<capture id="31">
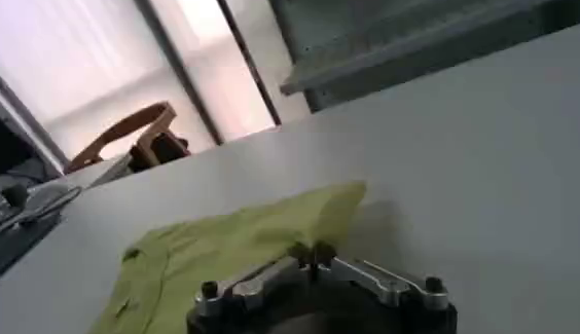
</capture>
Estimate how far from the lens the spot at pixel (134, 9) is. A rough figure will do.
1.8m
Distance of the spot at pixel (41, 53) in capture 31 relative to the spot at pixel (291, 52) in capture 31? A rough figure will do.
1.6m
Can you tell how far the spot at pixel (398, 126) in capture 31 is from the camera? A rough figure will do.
0.4m
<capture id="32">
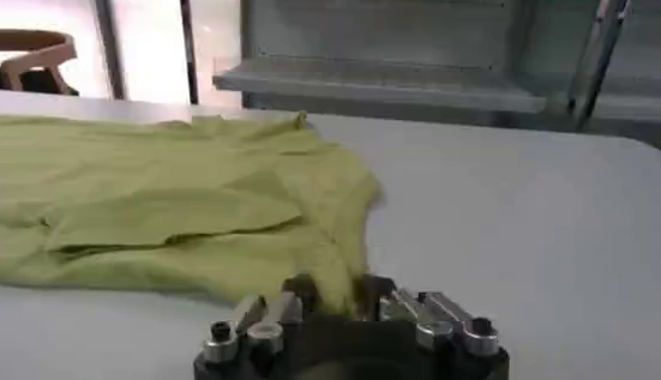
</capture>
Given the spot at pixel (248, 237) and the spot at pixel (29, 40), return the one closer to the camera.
The spot at pixel (248, 237)
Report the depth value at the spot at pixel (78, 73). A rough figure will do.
1.8m
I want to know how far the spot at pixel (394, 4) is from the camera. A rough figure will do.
1.3m
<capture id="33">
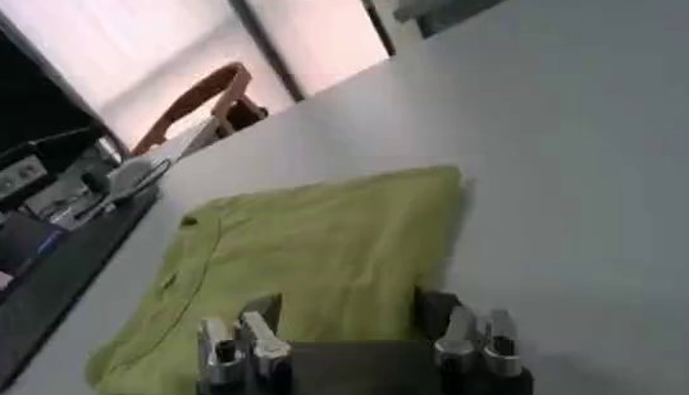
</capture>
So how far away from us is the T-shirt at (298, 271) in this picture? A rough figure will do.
0.3m
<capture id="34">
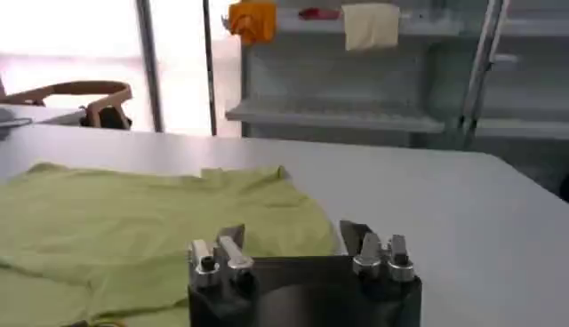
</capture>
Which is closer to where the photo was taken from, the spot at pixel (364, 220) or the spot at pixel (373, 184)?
The spot at pixel (364, 220)
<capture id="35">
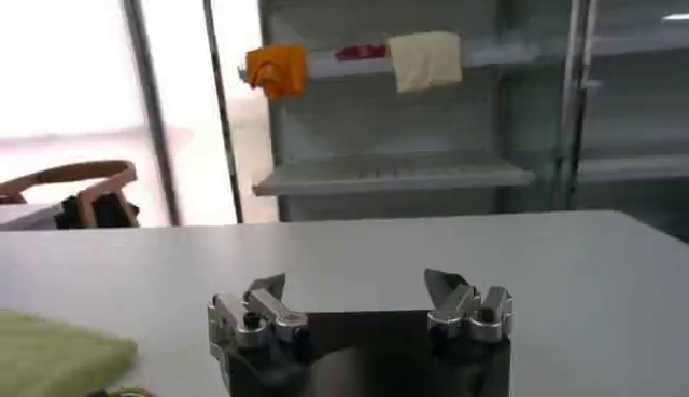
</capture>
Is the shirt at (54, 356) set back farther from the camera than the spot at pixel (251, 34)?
No
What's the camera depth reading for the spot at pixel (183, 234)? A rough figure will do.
0.6m
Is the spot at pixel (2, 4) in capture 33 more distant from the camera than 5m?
No
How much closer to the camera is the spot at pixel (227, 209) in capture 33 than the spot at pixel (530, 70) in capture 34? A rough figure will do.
0.9m
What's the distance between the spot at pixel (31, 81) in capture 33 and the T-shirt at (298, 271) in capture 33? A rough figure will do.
1.1m
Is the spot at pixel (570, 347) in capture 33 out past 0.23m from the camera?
No
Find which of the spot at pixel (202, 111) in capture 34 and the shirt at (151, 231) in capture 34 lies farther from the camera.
The spot at pixel (202, 111) in capture 34
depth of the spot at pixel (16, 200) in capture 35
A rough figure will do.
1.6m
